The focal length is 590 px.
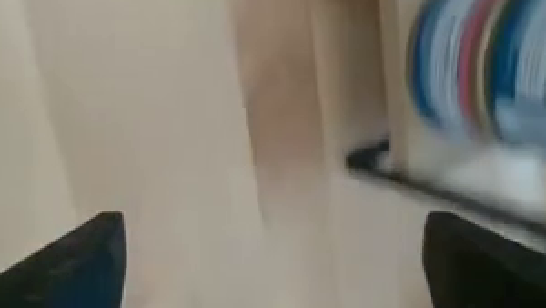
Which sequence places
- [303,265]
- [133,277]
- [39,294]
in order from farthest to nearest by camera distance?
1. [303,265]
2. [133,277]
3. [39,294]

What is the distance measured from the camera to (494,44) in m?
0.27

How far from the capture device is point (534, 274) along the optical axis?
3.29 inches

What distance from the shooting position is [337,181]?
0.35 metres

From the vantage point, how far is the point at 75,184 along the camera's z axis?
0.854ft

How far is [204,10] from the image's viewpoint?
0.28 meters

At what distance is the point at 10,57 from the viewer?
0.23 meters

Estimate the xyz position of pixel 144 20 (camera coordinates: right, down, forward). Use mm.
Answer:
(-58, -60, 261)

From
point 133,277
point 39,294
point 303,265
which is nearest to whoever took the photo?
point 39,294

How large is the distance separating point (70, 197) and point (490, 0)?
0.21m

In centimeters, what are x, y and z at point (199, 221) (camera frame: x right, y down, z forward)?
(-3.8, 3.4, 30.2)

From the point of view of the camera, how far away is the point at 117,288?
0.313ft

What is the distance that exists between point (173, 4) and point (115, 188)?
0.09 metres

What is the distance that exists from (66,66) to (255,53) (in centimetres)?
9.6

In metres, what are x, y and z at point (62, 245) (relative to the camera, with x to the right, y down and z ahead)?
(-0.032, 0.014, 0.087)

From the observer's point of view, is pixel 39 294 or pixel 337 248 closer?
pixel 39 294

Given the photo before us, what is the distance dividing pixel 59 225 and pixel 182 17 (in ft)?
0.36

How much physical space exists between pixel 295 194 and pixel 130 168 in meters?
0.10

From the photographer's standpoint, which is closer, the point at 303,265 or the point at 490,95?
the point at 490,95

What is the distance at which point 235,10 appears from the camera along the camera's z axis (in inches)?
11.31

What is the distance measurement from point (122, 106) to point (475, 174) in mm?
222

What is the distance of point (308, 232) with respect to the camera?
0.35 metres

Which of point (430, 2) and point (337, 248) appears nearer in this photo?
point (430, 2)
